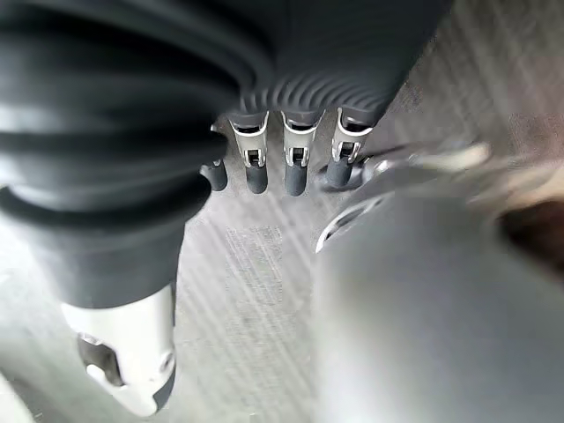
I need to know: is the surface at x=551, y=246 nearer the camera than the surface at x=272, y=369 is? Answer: yes
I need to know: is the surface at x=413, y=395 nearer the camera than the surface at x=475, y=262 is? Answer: yes
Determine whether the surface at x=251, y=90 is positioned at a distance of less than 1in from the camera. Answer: no
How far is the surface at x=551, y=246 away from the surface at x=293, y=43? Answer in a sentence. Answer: As the crow flies, the surface at x=551, y=246 to the surface at x=293, y=43 is 6.1in.
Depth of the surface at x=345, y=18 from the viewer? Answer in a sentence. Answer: In this image, the depth of the surface at x=345, y=18 is roughly 2.4in.
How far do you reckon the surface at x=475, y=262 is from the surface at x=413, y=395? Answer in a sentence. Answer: The segment joining the surface at x=475, y=262 and the surface at x=413, y=395 has a length of 2.8in.
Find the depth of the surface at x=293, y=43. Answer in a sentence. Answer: Seen from the camera, the surface at x=293, y=43 lies at a depth of 2.5in.
